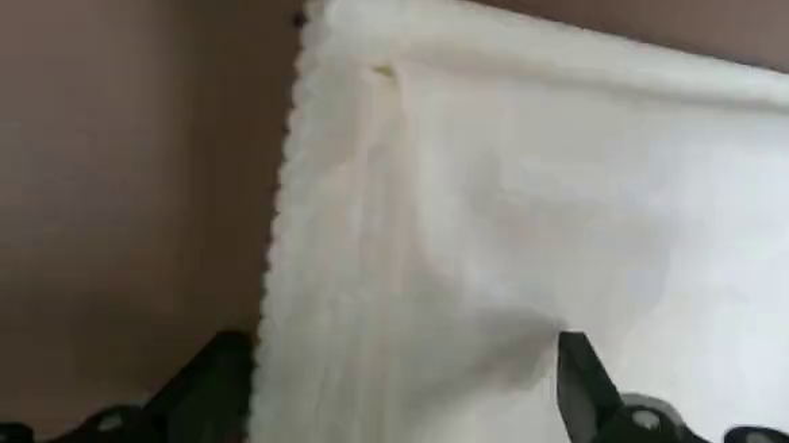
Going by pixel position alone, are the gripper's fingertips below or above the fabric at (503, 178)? below
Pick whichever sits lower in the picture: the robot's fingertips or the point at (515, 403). the point at (515, 403)
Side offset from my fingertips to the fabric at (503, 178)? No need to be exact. right by 3cm
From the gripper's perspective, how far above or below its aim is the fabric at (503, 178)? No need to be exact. up by 5cm
